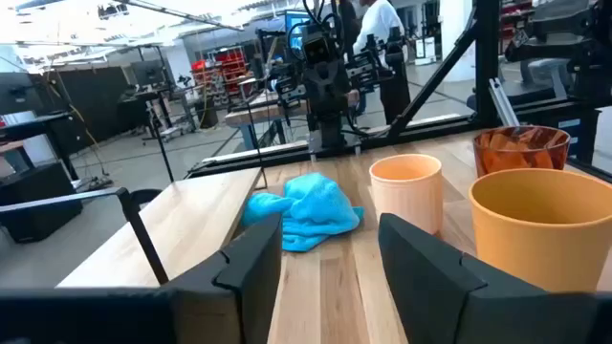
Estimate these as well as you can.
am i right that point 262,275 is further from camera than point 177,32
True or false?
false

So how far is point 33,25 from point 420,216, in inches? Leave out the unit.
210.2

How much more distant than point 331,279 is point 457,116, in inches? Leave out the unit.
17.0

